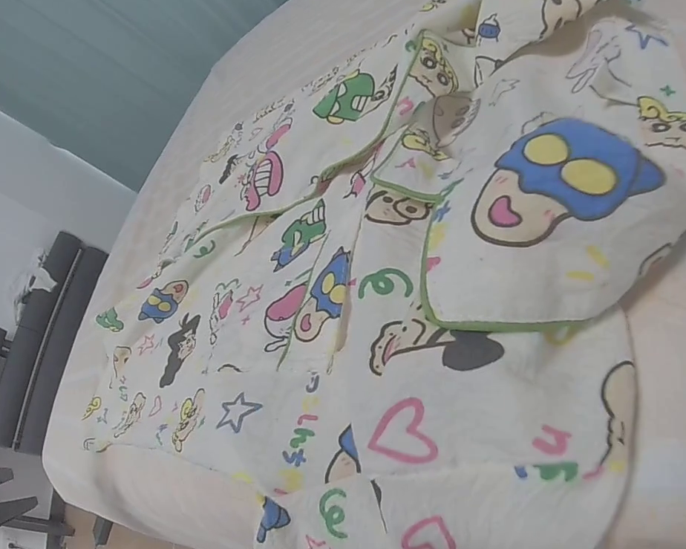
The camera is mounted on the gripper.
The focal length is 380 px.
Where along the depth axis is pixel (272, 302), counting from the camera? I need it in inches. 9.3 inches
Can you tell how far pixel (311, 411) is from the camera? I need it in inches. 6.7 inches
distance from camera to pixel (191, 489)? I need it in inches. 9.0 inches
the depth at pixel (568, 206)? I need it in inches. 3.7 inches
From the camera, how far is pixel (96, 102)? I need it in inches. 74.8 inches
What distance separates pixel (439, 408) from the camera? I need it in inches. 4.0 inches
